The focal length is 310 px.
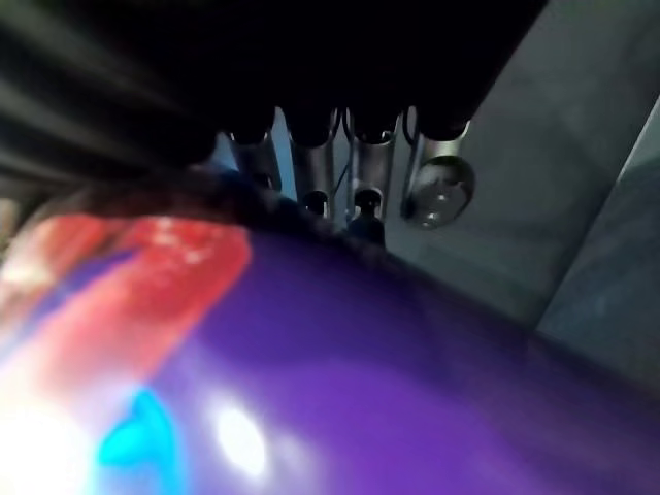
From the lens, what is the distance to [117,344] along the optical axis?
0.060 meters

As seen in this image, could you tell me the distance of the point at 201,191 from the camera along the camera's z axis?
0.228 ft

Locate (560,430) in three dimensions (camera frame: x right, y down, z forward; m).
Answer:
(0.043, 0.030, 0.056)

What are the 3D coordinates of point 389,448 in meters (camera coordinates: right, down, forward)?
(0.011, 0.030, 0.051)

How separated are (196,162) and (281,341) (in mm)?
45

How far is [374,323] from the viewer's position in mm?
63

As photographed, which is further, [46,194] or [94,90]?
[46,194]

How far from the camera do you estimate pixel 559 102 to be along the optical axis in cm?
26.5

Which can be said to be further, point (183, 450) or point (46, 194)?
point (46, 194)

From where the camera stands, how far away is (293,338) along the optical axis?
0.199 feet

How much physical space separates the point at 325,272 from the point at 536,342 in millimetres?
51

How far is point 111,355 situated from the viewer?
0.059 metres

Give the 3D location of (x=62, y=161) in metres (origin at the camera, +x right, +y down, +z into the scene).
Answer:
(-0.047, -0.018, 0.057)

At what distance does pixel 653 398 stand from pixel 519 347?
0.032 m

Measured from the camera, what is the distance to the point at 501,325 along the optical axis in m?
0.072

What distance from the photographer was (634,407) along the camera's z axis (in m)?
0.062

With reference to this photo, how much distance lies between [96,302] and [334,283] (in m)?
0.049

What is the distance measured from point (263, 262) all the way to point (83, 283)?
39mm

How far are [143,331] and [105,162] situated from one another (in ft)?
0.111

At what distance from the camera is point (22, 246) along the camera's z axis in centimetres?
7.3
